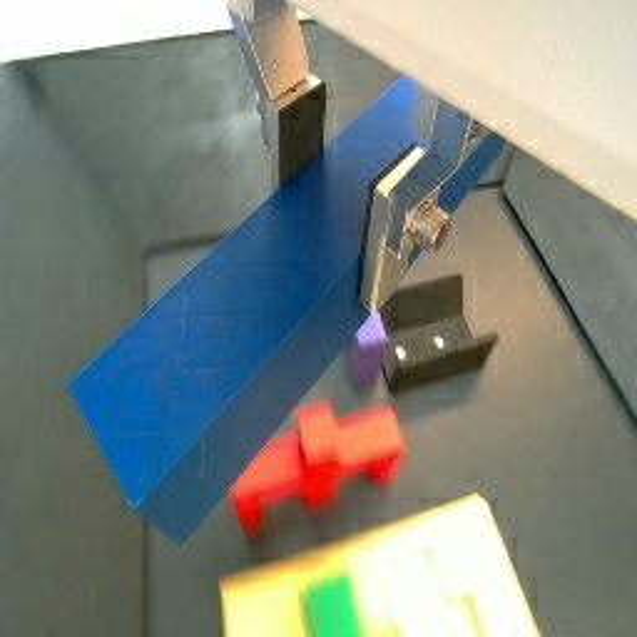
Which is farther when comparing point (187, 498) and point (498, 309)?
point (498, 309)

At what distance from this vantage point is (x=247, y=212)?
1.802ft

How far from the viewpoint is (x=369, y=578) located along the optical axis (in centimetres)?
31.3

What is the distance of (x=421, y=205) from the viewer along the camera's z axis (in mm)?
106

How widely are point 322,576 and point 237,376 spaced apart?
0.829ft

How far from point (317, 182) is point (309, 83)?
0.025 metres

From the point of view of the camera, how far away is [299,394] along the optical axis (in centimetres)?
13.2

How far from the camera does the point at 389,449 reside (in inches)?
13.73

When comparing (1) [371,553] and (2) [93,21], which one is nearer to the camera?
(1) [371,553]

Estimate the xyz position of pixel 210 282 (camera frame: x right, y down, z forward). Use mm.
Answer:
(-31, -9, 119)

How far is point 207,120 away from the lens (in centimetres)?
52.8

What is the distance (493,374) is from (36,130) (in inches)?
23.40

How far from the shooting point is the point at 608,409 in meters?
0.444

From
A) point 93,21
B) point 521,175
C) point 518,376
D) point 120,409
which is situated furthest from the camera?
point 93,21

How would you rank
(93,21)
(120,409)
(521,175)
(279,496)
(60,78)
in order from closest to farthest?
(120,409), (279,496), (60,78), (521,175), (93,21)

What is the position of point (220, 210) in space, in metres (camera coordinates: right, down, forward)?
(-0.126, -0.116, 0.542)

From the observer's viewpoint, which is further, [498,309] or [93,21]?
[93,21]

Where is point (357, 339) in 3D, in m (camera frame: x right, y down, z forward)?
(0.047, 0.014, 0.402)

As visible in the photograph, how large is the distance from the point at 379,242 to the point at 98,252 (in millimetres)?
452

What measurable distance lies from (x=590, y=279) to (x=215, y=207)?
0.502 m

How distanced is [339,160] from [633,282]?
491 millimetres

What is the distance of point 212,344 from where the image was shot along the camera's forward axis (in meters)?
0.109

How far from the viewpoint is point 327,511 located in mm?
389
